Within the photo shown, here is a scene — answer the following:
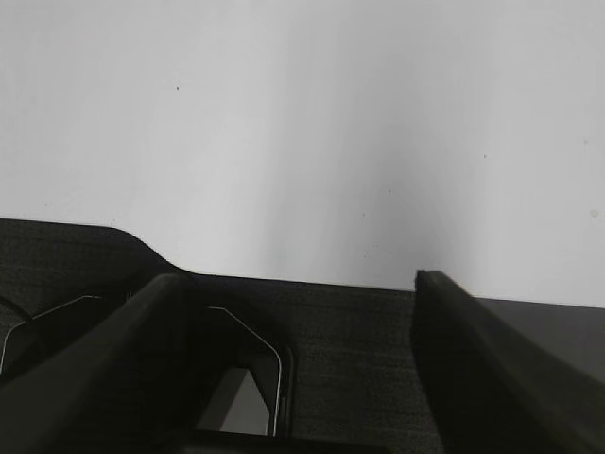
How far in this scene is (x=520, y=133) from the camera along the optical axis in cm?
28.9

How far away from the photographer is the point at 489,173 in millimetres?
287

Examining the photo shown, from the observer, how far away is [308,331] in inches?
36.54

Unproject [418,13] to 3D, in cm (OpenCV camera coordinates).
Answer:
(7.2, -12.4, 29.6)

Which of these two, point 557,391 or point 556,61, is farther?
point 556,61

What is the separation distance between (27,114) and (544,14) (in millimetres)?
331

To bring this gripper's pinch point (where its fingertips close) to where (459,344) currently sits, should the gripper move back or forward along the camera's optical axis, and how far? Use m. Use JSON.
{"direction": "back", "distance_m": 0.029}

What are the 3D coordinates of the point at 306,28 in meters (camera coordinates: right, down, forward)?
(0.001, -0.115, 0.296)

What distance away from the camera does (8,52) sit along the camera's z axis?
298 mm

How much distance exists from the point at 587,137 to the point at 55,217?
331mm

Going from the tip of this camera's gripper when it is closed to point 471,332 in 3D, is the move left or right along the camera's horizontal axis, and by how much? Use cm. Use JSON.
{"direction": "right", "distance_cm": 3.3}

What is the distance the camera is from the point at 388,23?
0.296 m

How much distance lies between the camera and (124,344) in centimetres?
8.4

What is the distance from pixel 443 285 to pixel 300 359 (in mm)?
861

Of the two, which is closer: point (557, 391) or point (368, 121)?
point (557, 391)

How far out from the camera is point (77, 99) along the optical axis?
294mm

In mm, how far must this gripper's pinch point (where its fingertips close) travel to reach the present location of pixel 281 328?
838

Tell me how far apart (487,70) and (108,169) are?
24.5cm

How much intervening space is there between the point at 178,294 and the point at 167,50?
22.6 centimetres

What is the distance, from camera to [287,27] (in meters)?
0.297

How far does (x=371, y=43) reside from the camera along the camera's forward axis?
0.968 feet

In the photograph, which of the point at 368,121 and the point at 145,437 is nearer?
the point at 145,437

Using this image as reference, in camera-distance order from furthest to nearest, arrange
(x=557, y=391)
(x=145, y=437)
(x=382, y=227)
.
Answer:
(x=382, y=227), (x=145, y=437), (x=557, y=391)

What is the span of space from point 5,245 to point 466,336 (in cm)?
112.5

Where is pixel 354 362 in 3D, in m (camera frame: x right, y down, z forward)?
(0.100, 0.303, 0.921)

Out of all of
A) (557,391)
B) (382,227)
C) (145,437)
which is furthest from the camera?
(382,227)

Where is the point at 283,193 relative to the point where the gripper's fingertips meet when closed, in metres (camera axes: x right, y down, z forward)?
(-0.012, -0.036, 0.167)
